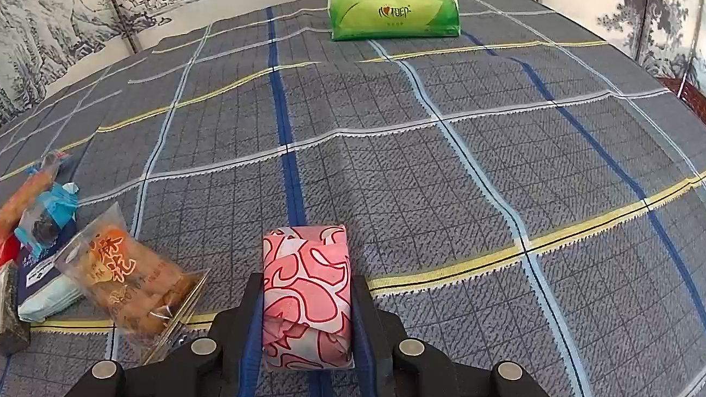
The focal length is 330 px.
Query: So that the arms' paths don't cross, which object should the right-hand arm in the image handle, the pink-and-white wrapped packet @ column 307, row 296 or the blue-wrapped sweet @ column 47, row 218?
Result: The pink-and-white wrapped packet
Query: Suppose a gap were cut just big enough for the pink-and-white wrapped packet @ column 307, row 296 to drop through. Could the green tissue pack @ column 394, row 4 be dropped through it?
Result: No
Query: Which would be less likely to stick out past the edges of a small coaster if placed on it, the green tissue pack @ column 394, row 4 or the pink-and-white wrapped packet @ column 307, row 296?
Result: The pink-and-white wrapped packet
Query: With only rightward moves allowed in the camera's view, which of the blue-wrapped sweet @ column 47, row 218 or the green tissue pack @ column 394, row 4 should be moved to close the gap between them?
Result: The blue-wrapped sweet
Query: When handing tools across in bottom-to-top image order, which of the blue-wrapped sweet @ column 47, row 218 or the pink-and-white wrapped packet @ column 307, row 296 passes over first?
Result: The pink-and-white wrapped packet
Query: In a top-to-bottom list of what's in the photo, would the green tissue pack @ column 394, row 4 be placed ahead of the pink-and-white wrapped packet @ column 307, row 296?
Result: Yes
